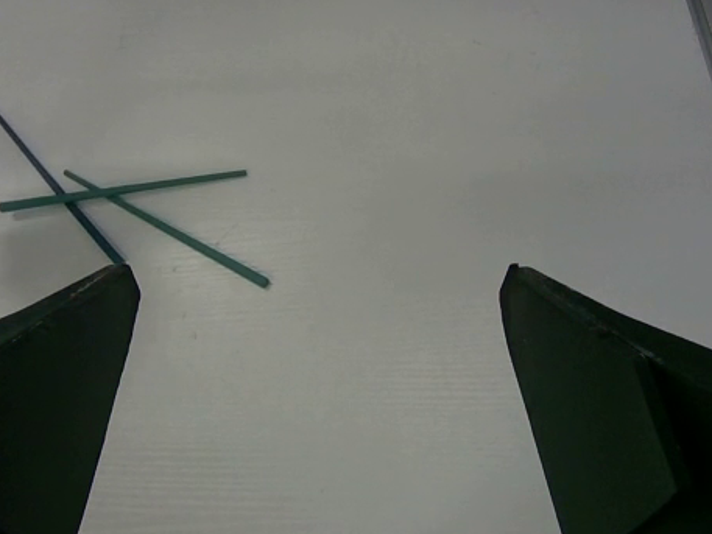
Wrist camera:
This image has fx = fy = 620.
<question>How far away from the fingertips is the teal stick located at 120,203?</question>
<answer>34.8 cm.</answer>
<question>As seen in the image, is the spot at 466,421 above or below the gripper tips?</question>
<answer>Below.</answer>
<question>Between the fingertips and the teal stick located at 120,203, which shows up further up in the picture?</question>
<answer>The teal stick located at 120,203.</answer>
